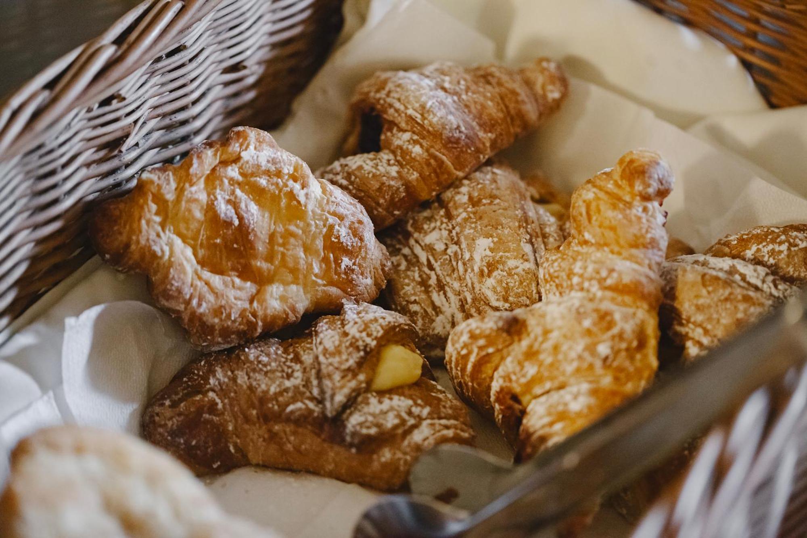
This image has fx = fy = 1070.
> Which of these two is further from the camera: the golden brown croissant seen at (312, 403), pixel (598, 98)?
Pixel (598, 98) is the farther one.
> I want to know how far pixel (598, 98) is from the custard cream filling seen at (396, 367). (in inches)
About 8 inches.
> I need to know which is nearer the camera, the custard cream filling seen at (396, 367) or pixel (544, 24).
It looks like the custard cream filling seen at (396, 367) is nearer.
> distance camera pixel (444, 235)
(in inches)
I'd say 19 inches.
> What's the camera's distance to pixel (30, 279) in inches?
It's 16 inches away.
